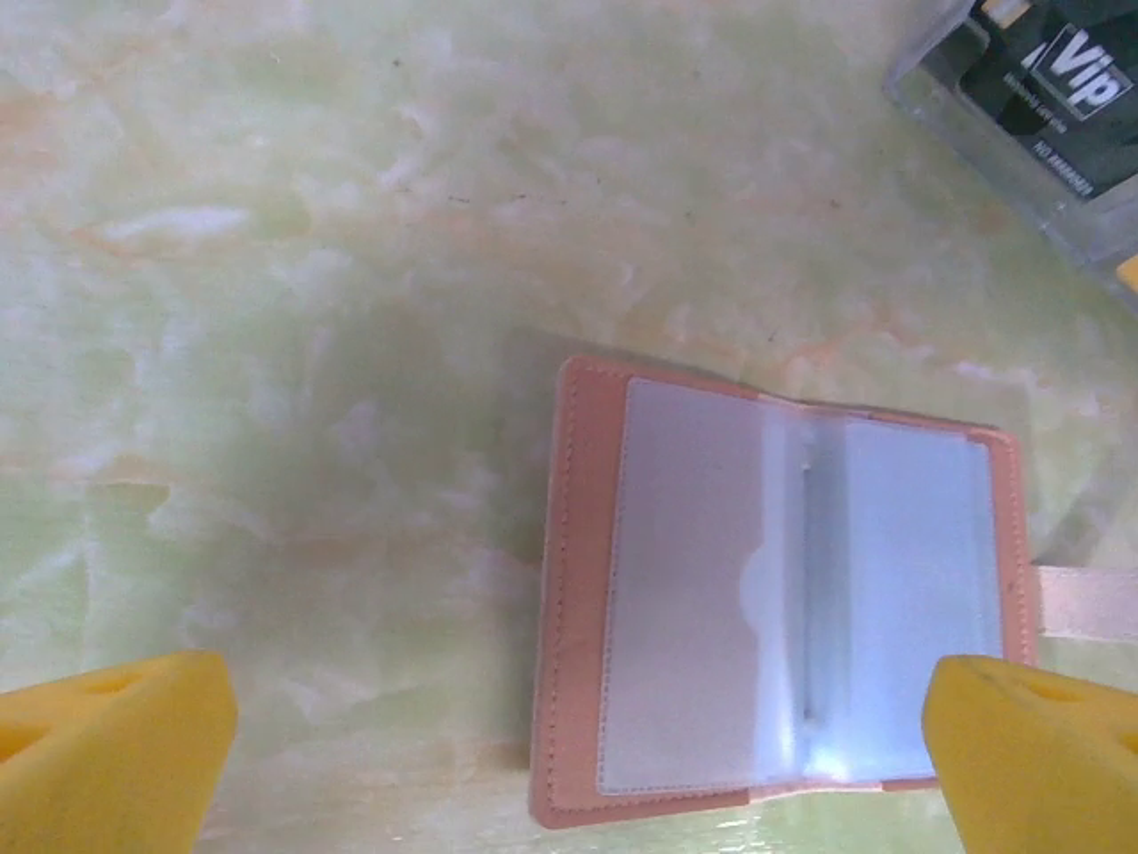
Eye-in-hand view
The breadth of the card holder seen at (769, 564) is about 10 centimeters.
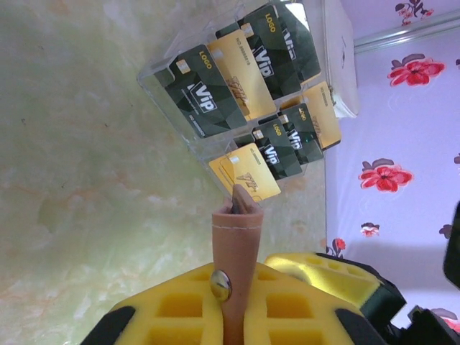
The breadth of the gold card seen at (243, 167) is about 5 centimeters.
